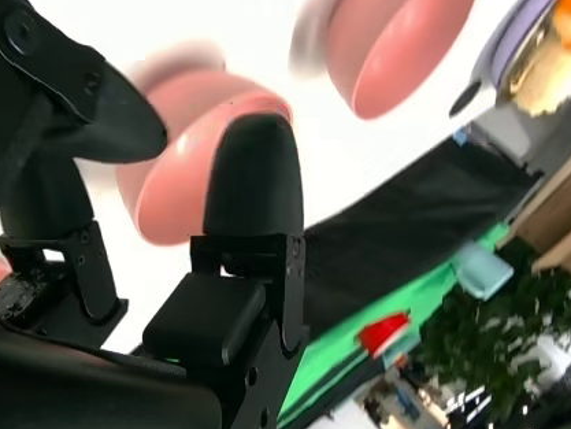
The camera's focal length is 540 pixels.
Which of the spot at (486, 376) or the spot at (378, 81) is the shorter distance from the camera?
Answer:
The spot at (378, 81) is the nearer one.
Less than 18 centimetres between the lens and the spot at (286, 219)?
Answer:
Yes
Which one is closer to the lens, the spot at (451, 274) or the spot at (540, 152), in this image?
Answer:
Closer: the spot at (451, 274)
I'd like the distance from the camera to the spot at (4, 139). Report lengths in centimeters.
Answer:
7.8 centimetres or so.
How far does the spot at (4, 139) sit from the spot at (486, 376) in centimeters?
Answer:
About 397.4 centimetres, straight-line.
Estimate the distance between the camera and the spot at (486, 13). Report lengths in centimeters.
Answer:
Somewhere near 59.8 centimetres.
